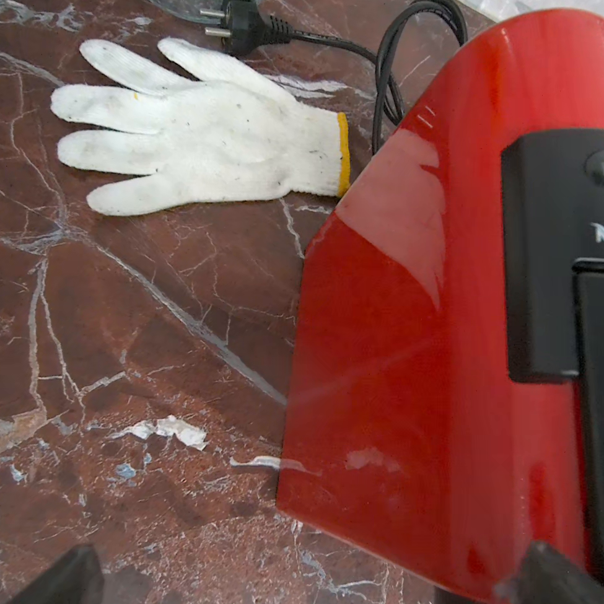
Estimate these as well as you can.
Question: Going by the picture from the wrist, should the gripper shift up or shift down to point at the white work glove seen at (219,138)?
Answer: Head up to aim at the white work glove seen at (219,138).

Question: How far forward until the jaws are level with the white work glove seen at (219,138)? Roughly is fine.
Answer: Estimated 27cm.

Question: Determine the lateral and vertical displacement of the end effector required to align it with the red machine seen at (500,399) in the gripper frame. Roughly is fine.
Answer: I'd say 5cm right and 2cm up.

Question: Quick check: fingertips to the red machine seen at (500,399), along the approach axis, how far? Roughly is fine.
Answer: Around 3cm forward.

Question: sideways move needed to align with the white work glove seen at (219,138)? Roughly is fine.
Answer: About 7cm left, I think.

